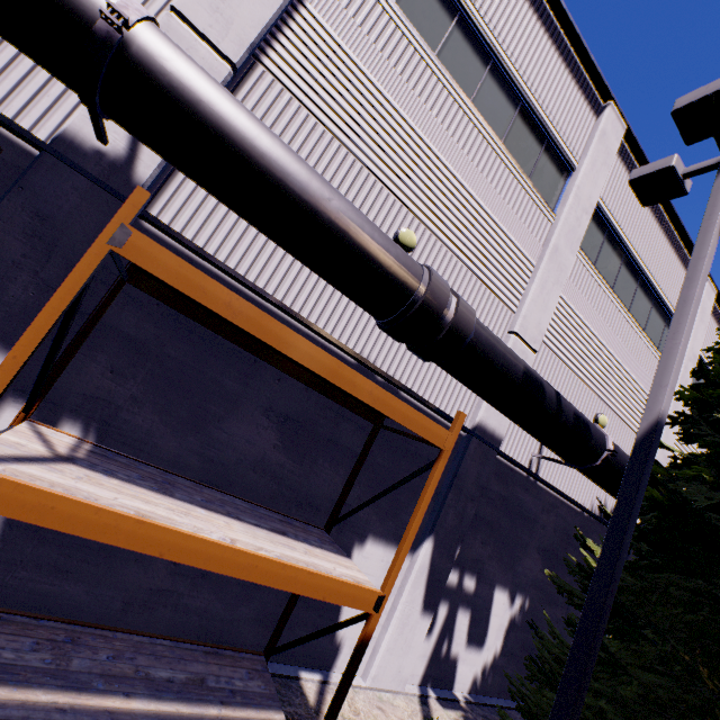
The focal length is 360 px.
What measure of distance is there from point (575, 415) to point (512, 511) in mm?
3012

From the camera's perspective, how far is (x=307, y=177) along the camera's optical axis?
425 centimetres

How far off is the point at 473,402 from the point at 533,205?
502 centimetres

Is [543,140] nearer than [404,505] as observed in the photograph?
No

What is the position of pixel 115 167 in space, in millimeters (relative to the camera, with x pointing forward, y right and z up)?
(4461, -3032, 2391)

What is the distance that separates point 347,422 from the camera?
251 inches

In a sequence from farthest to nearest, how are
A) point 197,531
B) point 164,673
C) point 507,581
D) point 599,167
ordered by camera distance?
1. point 599,167
2. point 507,581
3. point 164,673
4. point 197,531

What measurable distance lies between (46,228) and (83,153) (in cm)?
102

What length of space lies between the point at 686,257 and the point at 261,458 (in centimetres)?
1588

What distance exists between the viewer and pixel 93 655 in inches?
165

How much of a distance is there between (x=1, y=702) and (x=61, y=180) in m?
5.31

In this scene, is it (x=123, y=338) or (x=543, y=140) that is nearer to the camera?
(x=123, y=338)

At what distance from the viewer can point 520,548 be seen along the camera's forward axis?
8812mm

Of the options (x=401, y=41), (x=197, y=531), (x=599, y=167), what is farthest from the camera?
(x=599, y=167)

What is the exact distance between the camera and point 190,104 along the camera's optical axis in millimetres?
3623

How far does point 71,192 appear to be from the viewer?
4.26m

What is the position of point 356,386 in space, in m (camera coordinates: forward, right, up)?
(4.25, -0.05, -0.31)

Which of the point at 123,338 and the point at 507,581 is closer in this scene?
the point at 123,338

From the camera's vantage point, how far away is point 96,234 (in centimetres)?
439

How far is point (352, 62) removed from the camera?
623cm

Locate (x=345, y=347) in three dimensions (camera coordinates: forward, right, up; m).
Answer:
(6.03, -0.24, 0.22)

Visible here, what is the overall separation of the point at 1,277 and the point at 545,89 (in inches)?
443

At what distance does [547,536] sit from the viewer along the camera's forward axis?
30.6 feet
